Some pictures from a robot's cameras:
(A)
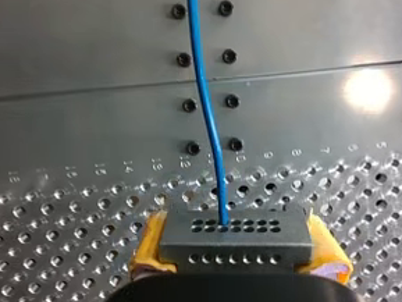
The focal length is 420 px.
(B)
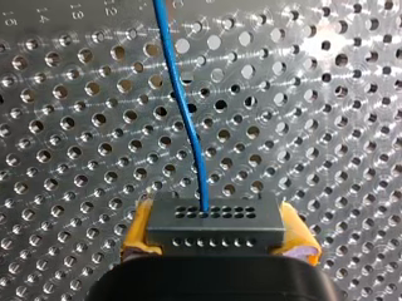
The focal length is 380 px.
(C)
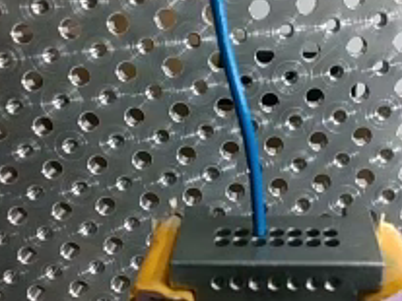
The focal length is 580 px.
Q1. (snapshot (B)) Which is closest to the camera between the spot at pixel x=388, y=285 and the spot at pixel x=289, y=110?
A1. The closer one is the spot at pixel x=289, y=110.

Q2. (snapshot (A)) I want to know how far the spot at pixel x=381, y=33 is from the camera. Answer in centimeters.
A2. Around 28.0 cm.

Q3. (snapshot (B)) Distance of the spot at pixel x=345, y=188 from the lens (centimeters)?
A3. I'd say 27.0 cm.

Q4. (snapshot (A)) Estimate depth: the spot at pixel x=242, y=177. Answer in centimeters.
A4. 29.9 cm.

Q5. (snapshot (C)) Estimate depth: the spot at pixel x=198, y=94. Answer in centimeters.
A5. 25.8 cm or so.

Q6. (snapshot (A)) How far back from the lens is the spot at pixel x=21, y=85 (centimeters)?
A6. Maybe 29.3 cm.

